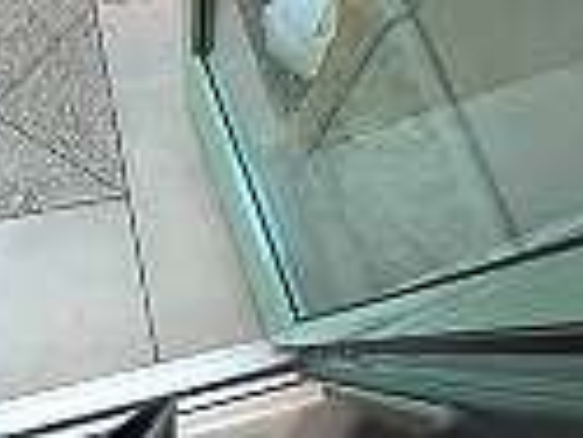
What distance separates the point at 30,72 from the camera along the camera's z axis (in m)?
1.15

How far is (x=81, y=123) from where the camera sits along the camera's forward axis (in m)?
1.20

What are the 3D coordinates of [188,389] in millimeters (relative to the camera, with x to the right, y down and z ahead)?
(-258, 429, 1037)

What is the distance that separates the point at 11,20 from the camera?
1146 mm

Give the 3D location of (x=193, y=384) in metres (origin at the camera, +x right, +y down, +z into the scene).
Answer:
(-0.248, 0.419, 1.045)

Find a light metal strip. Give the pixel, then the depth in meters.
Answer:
(81, 389), 1.029 meters

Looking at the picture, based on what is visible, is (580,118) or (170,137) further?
(170,137)

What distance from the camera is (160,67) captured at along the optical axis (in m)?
1.25

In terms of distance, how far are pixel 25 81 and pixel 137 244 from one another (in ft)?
1.90

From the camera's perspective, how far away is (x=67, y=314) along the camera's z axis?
1091 millimetres

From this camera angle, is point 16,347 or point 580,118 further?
point 16,347

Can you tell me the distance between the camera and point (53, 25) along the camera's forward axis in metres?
1.17

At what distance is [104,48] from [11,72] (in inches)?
10.50

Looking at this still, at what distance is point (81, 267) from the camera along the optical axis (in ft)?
3.72

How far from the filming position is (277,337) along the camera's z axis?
2.911 ft

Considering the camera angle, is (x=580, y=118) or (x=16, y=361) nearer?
(x=580, y=118)

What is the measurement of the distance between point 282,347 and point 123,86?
2.827 feet

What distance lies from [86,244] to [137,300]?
8.74 inches
